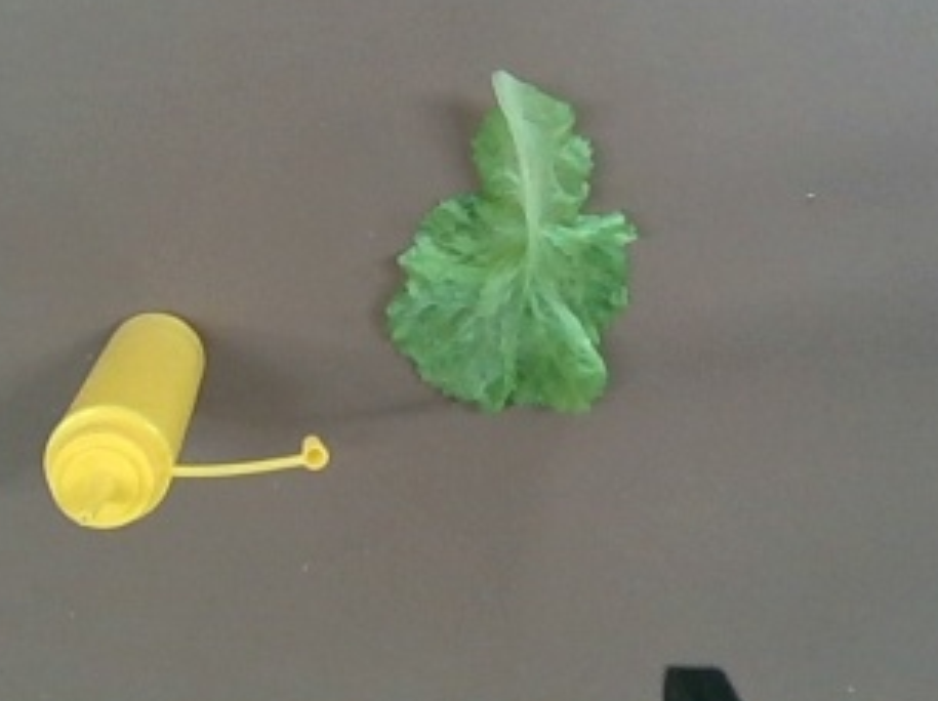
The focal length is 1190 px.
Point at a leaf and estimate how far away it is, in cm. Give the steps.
Pixel: (505, 302)
Opposite edges: (461, 402), (591, 151)
Size in pixels = sqrt((591 - 461)^2 + (402 - 151)^2) = 283 px
True size: about 13.8 cm
Distance from the camera = focal length * true size / size in pixels = 1190 * 13.8 / 283 = 58.0 cm
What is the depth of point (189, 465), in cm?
59.5
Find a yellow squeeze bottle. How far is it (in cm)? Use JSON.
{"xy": [118, 441], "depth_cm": 42.7}
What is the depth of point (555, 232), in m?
0.560
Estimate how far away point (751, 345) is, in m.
0.604
